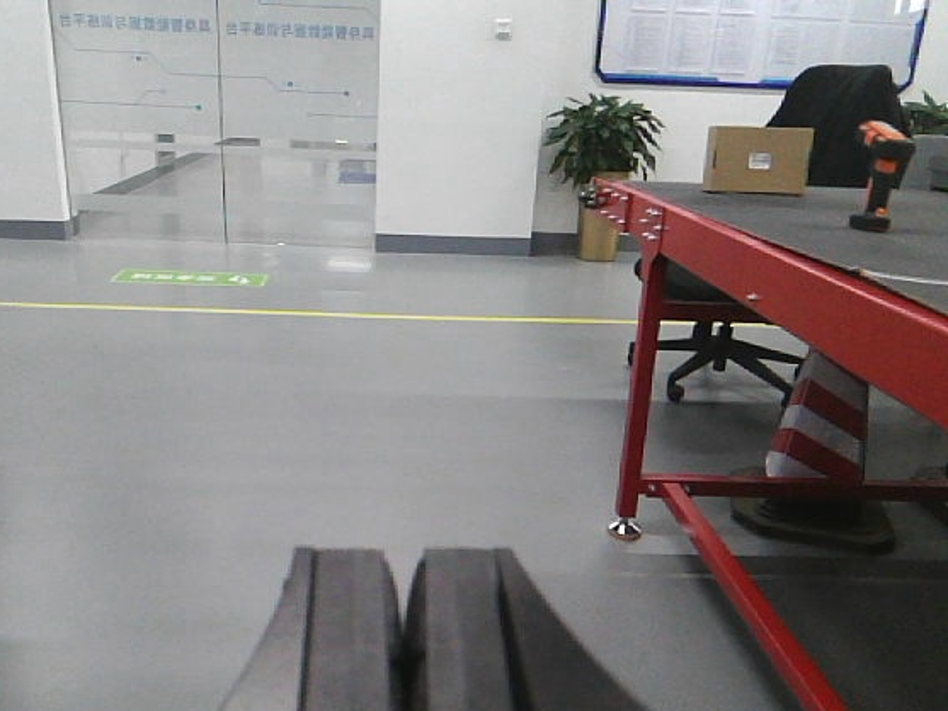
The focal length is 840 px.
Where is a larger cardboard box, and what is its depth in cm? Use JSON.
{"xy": [749, 160], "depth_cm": 201.4}
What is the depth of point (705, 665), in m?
1.546
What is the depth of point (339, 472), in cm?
224.3
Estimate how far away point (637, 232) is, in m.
1.898
